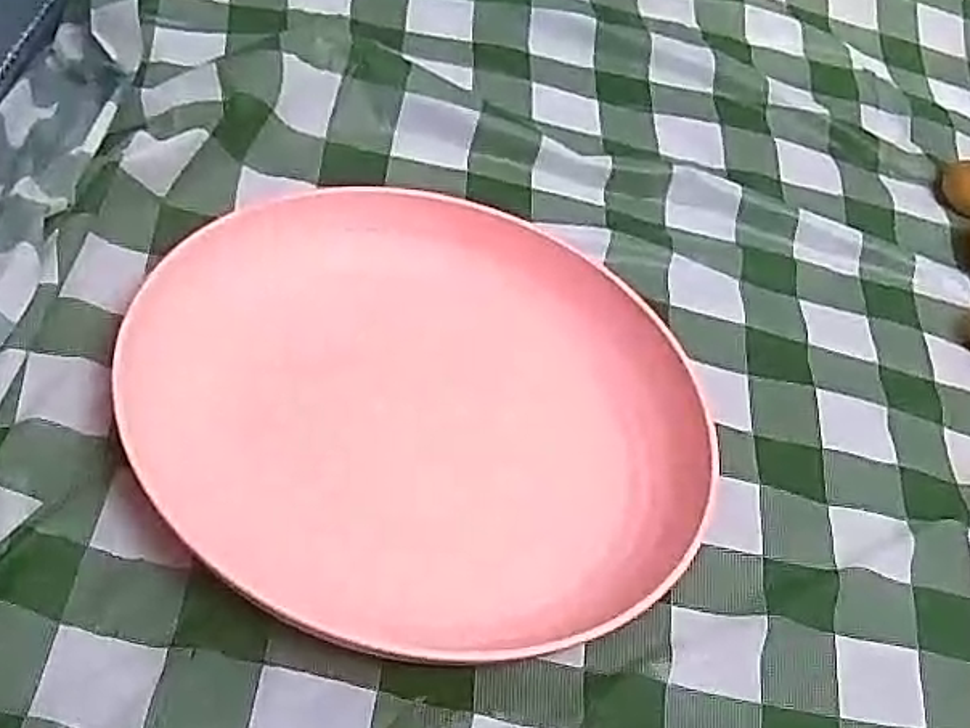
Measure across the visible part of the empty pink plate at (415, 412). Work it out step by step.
Physical size ≈ 19.9 cm
Edge pixels: (113, 351), (714, 502)
Size in pixels = √((714 − 113)² + (502 − 351)²) = 620 px
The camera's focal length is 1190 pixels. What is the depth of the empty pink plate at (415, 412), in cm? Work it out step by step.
Distance = focal length × physical size / size in pixels = 1190 × 19.9 / 620 = 38.2 cm
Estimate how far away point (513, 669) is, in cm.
35.1
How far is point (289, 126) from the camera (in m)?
0.48
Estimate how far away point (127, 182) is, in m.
0.43
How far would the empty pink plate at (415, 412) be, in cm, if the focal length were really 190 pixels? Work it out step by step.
Distance = focal length × physical size / size in pixels = 190 × 19.9 / 620 = 6.1 cm
